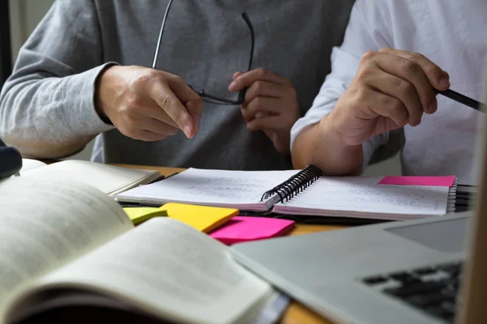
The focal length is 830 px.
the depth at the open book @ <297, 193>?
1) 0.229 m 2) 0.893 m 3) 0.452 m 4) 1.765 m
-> 2) 0.893 m
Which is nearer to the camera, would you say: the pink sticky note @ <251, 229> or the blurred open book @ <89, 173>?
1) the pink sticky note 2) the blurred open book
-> 1) the pink sticky note
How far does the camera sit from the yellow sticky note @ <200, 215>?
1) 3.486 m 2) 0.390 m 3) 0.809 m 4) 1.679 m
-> 3) 0.809 m
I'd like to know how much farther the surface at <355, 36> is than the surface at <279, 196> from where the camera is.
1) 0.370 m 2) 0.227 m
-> 1) 0.370 m
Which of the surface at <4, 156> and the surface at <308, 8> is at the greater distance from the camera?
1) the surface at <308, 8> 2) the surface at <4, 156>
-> 1) the surface at <308, 8>
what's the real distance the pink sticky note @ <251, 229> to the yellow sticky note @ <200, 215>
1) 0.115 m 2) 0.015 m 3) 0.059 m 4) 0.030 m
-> 3) 0.059 m
